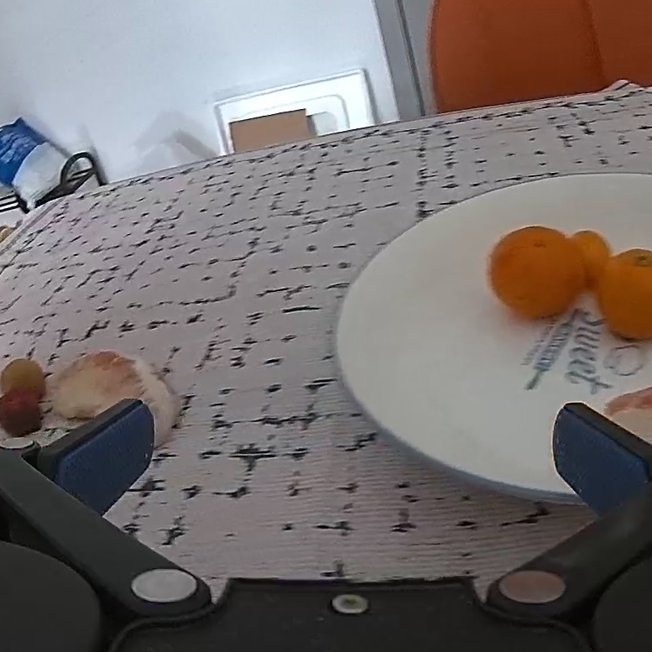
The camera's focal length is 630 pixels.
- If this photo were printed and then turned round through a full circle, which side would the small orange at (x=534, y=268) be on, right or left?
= right
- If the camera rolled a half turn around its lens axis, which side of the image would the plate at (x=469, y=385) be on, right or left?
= left
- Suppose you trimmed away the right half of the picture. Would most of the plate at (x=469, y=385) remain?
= no
